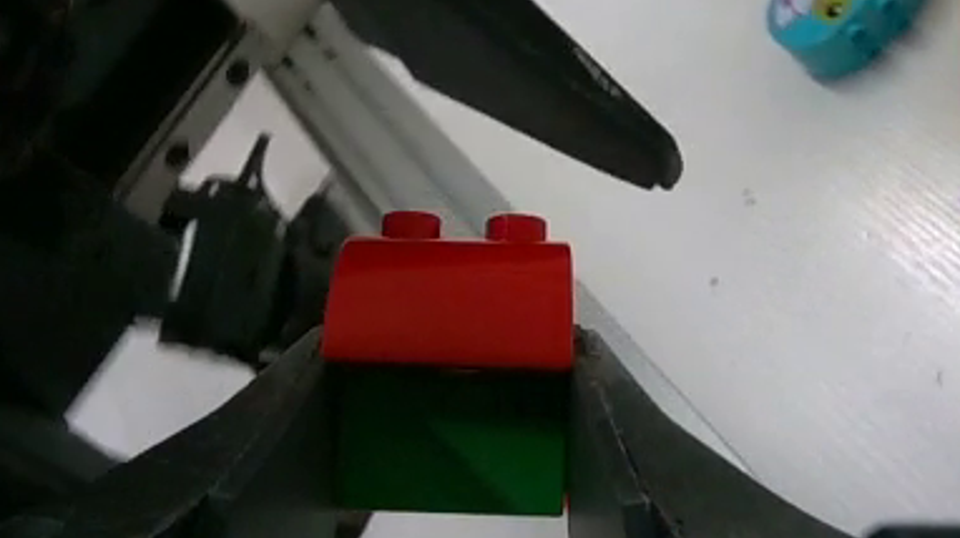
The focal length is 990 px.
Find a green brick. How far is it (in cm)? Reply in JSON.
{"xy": [448, 443], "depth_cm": 13.4}
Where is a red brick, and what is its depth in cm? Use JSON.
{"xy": [448, 302], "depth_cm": 12.8}
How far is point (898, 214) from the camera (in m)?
0.388
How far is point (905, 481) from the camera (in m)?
0.354
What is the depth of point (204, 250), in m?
0.471
